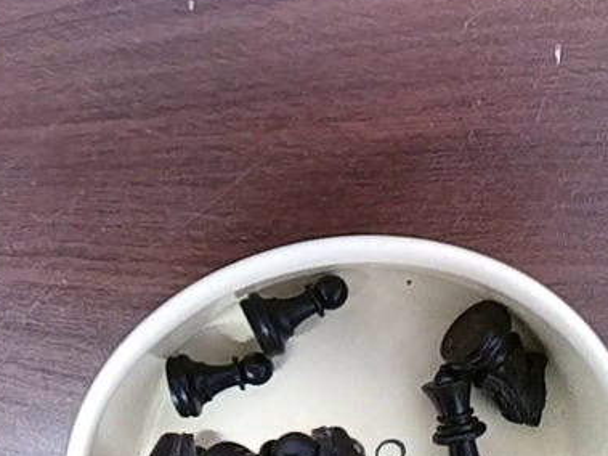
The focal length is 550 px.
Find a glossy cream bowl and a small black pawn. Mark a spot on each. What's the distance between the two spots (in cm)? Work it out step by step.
Glossy cream bowl: at (355, 368), depth ≈ 12.2 cm
Small black pawn: at (273, 320), depth ≈ 11.8 cm
Difference in the image plane ≈ 2.4 cm
Depth difference = 12.2 - 11.8 = 0.4 cm
Total distance = sqrt(difference in the image plane^2 + depth difference^2) = sqrt(2.4^2 + 0.4^2) = 2.4 cm
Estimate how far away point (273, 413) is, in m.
0.12
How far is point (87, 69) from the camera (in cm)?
16.1
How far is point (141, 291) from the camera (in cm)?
14.6
